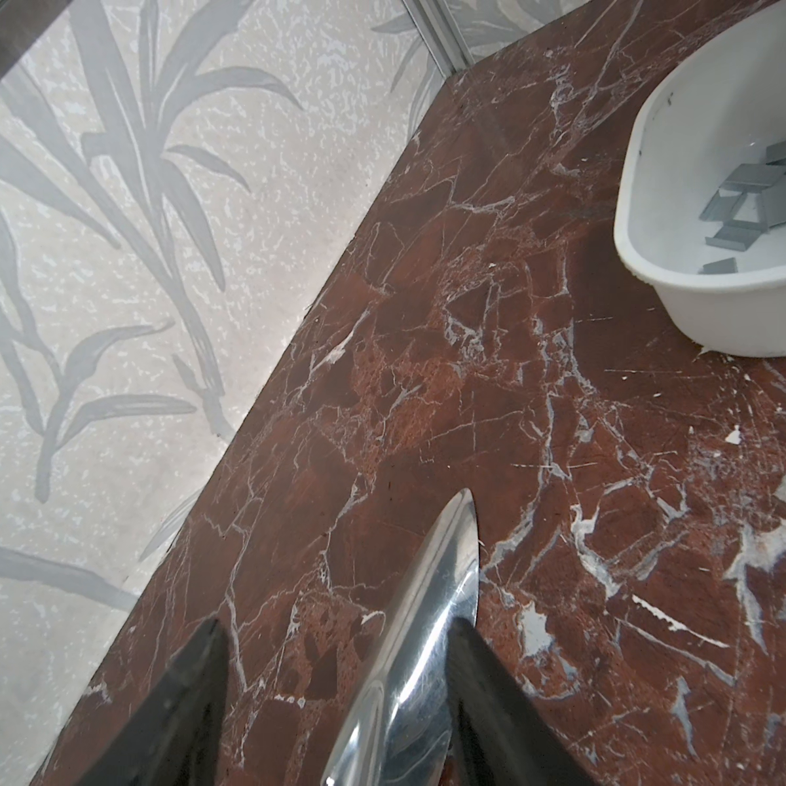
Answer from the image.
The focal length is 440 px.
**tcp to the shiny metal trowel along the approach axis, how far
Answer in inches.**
~2.2 in

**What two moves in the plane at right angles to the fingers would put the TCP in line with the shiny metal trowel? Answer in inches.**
1.2 in to the right, 5.4 in down

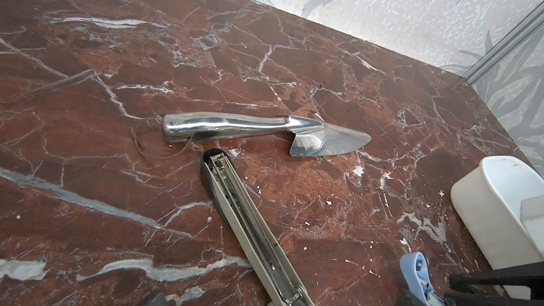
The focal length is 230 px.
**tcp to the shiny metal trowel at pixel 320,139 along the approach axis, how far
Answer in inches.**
~8.8 in

